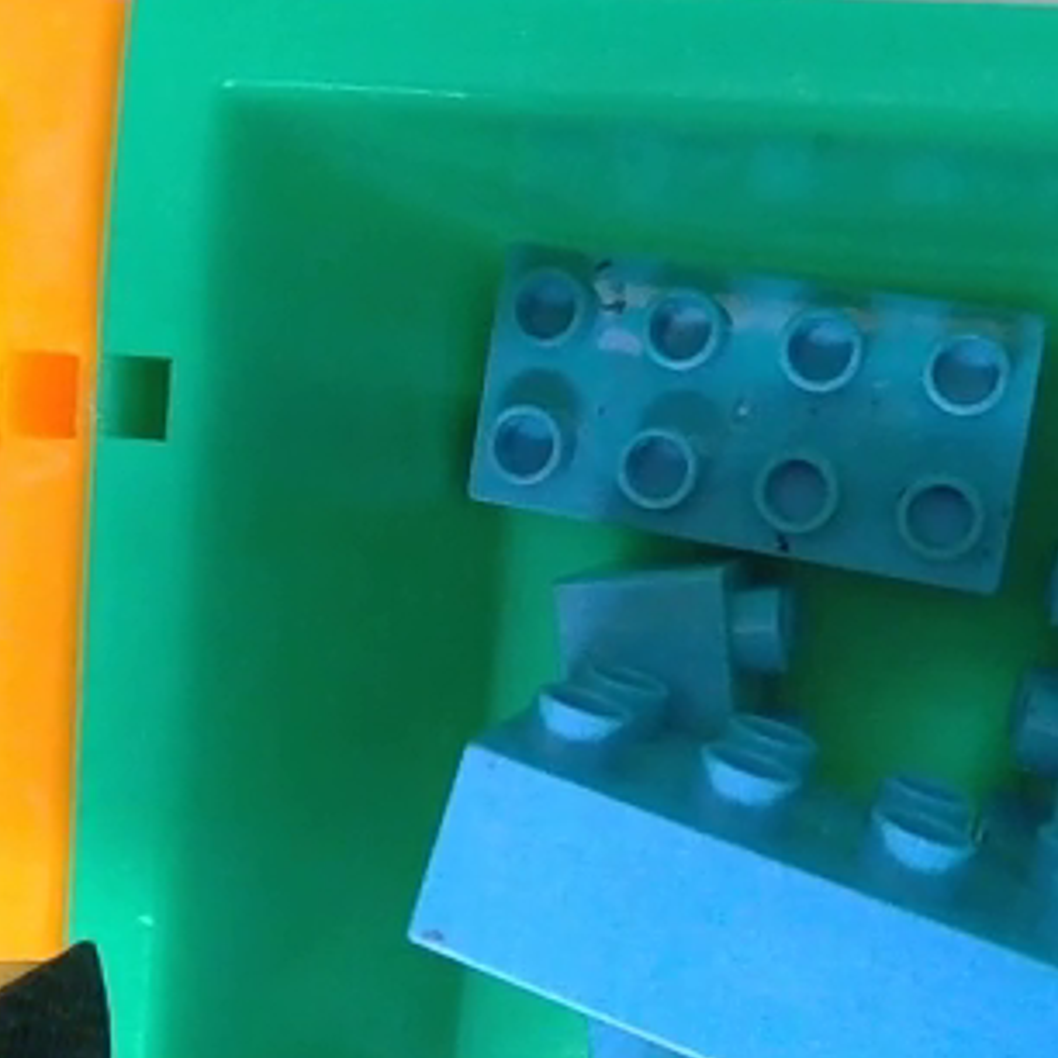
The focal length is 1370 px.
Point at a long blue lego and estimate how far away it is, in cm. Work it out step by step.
Location: (783, 416)
Opposite edges: (489, 367), (1021, 456)
Apparent size = sqrt((1021 - 489)^2 + (456 - 367)^2) = 539 px
Actual size ≈ 6.2 cm
Depth = focal length * actual size / apparent size = 1370 * 6.2 / 539 = 15.8 cm
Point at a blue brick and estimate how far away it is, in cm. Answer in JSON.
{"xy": [876, 966], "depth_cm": 11.2}
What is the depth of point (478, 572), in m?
0.174
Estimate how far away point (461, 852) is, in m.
0.119
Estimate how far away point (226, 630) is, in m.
0.116
